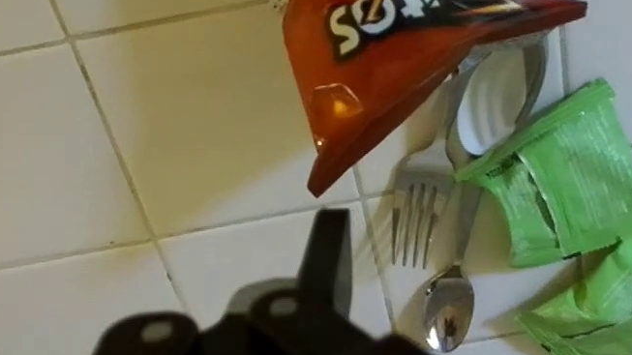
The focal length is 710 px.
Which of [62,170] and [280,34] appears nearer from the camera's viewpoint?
[280,34]

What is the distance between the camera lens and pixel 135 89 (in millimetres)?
349

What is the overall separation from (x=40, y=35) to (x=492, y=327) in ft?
0.938

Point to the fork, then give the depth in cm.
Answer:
(425, 173), 35.6 cm

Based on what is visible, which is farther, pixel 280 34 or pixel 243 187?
pixel 243 187

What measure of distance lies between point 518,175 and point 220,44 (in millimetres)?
152

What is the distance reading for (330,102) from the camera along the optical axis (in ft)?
0.852

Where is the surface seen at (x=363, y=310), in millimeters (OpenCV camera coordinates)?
(28, 76, 411)

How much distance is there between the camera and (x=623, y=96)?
0.337 m

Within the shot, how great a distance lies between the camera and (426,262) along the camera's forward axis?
391mm

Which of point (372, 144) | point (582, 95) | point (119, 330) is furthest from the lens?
point (582, 95)

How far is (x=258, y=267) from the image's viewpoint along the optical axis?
39.9cm

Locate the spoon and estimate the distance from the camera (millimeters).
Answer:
(449,310), 389 millimeters

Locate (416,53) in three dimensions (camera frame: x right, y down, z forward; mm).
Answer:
(36, -44, 248)

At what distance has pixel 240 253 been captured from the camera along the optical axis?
395 mm

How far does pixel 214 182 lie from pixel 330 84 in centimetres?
13.3

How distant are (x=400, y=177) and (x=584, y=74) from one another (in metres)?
0.105

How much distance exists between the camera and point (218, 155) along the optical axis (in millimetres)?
364

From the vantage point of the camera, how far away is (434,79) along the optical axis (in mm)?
258
